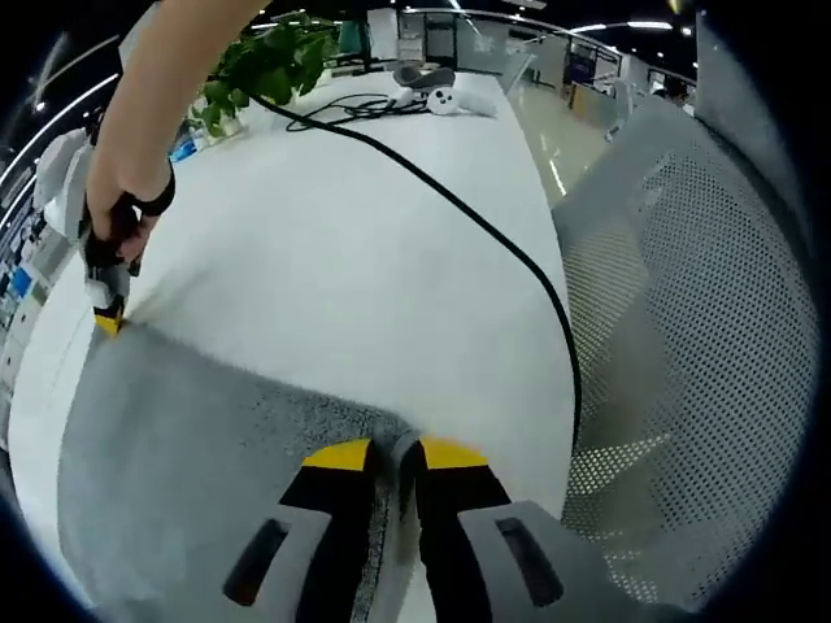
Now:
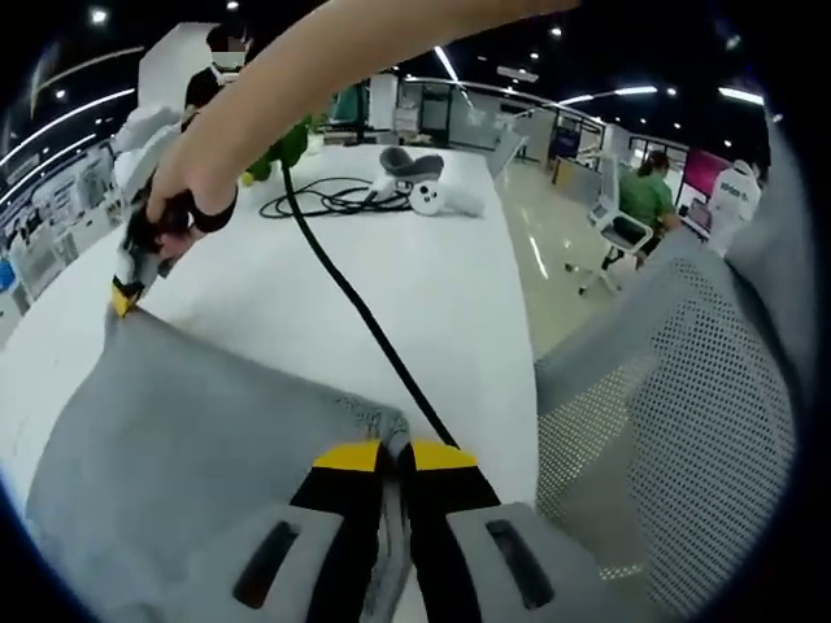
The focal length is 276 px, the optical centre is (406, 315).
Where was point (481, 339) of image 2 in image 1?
[502, 189]
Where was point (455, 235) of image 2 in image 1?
[472, 128]
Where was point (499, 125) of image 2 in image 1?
[509, 51]
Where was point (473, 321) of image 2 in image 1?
[494, 179]
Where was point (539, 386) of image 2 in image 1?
[557, 225]
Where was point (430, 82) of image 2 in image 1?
[432, 12]
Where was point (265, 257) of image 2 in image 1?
[301, 154]
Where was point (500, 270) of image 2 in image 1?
[515, 151]
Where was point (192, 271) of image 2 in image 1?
[231, 178]
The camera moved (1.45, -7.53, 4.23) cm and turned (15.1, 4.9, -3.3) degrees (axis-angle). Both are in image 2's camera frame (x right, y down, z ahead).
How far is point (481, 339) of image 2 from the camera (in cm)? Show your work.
Match in image 1: (502, 189)
Lens distortion: too large to triangulate
Estimated depth ≈ 24.2 cm
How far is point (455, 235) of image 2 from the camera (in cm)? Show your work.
Match in image 1: (472, 128)
Lens distortion: too large to triangulate
Estimated depth ≈ 40.7 cm
